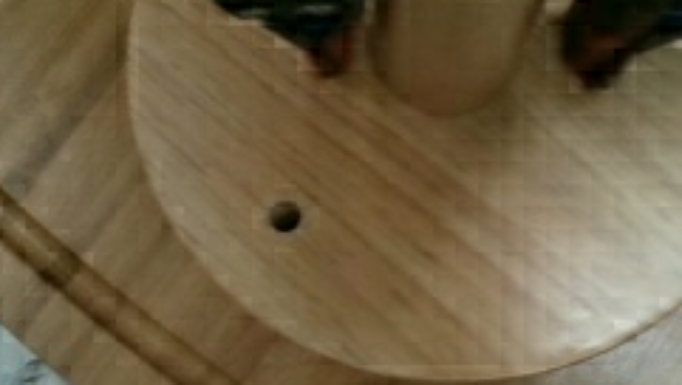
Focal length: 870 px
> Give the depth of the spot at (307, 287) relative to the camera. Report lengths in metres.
~0.174 metres
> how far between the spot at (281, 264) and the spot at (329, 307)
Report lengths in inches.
~0.5 inches
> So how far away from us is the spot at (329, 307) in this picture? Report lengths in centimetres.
~17.3 centimetres
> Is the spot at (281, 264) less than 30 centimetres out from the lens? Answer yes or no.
Yes
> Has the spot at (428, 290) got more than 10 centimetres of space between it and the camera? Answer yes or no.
Yes
